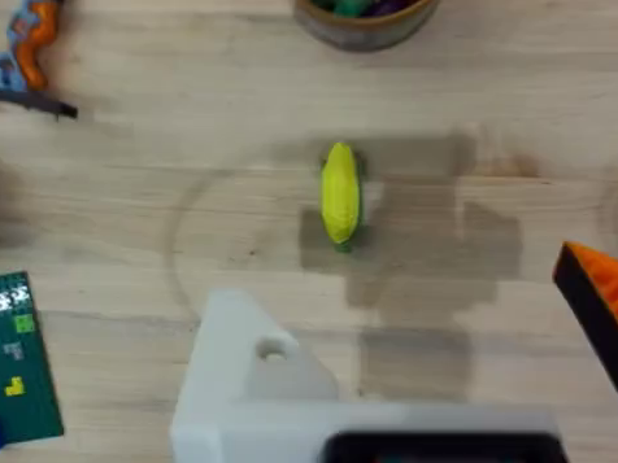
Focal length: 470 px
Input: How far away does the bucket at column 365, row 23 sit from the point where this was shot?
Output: 0.317 meters
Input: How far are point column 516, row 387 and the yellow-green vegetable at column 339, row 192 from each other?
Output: 0.237 meters
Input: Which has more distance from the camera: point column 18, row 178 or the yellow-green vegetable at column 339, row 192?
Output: point column 18, row 178
